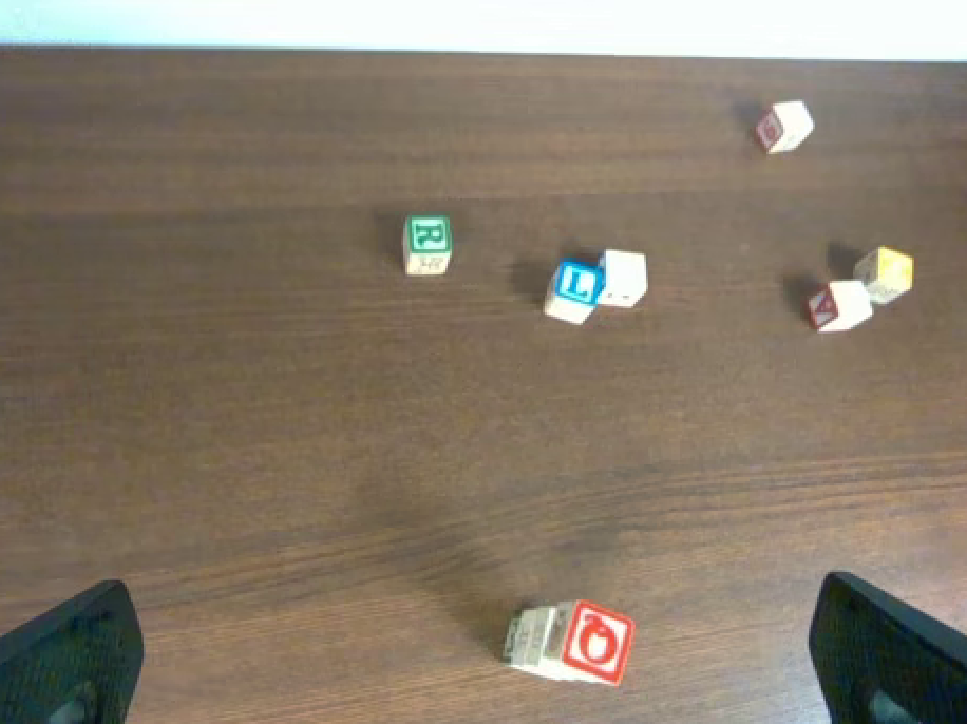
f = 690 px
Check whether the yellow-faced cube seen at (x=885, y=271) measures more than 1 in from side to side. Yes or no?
Yes
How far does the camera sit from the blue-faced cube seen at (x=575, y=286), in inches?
19.2 in, roughly.
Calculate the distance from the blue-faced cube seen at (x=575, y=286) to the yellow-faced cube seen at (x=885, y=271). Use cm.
26.7 cm
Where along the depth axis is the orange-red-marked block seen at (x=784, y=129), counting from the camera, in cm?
About 58.8 cm from the camera.
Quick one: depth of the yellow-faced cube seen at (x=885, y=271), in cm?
54.9 cm, roughly.
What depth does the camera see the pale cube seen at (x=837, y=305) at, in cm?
Roughly 52.7 cm from the viewpoint.
